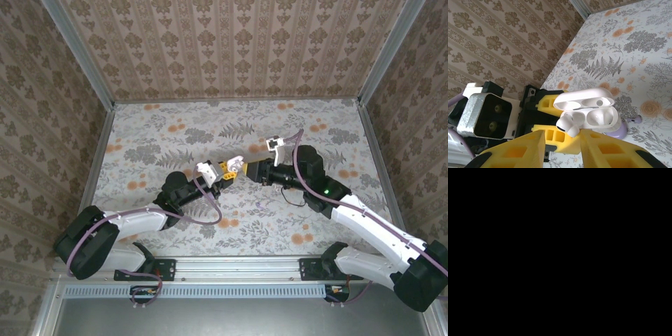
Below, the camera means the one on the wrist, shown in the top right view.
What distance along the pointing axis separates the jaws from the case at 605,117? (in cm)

2.6 centimetres

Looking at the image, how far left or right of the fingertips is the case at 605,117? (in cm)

Right 3.8 centimetres

